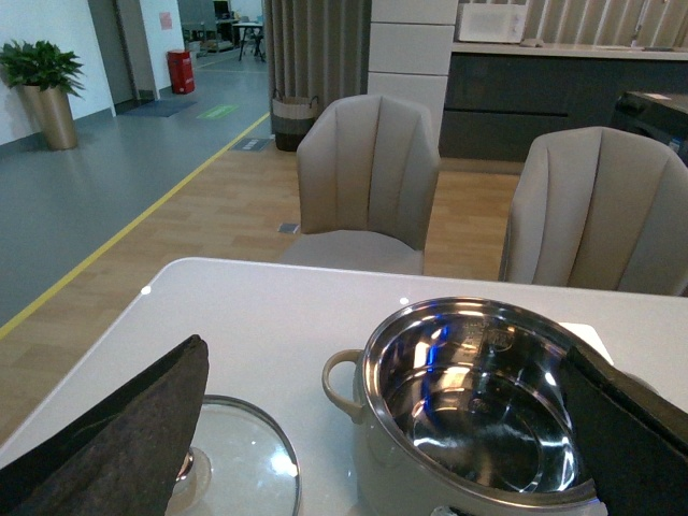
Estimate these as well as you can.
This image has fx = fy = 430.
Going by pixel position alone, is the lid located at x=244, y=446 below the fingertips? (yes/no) Yes.
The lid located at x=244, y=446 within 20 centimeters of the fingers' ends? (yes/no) no
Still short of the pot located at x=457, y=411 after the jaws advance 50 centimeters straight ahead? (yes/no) no
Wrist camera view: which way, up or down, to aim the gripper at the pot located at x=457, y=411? Go down.
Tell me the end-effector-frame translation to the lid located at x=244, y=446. Move the gripper 11.8 centimeters left, 34.5 centimeters down and 23.4 centimeters forward.
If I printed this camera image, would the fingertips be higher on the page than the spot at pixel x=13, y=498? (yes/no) Yes.
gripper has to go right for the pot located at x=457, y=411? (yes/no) yes
